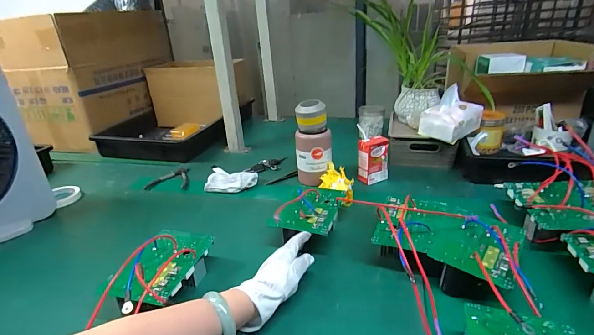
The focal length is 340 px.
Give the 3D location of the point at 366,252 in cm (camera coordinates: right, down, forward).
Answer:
(12.3, 15.1, 60.7)

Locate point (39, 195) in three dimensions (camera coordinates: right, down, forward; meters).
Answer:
(-0.587, 0.064, 0.776)

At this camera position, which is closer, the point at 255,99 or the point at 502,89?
the point at 502,89

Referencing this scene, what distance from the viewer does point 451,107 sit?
0.827 meters

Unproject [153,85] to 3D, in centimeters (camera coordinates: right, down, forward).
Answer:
(-54.0, -31.0, 128.1)

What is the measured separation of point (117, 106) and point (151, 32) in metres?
0.324

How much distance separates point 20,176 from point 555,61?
137.5cm

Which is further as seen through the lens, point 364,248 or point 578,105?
point 578,105

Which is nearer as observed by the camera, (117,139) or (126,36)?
(117,139)

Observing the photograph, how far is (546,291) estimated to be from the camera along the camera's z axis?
511 millimetres

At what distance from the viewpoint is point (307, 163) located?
0.820 meters

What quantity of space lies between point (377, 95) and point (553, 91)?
3.979 ft

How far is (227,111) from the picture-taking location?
103.9 cm

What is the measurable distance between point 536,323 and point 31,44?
4.443 ft

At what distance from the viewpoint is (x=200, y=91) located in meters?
1.251

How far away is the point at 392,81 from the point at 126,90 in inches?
55.77

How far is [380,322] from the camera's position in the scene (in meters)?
0.470

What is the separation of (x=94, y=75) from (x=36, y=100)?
0.712 feet

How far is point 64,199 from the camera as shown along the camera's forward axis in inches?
33.10

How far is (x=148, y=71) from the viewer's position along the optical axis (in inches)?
49.54

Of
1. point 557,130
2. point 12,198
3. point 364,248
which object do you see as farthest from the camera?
point 557,130

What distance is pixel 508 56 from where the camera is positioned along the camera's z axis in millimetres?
1014

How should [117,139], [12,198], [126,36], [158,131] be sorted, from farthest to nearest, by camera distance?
[158,131] → [126,36] → [117,139] → [12,198]
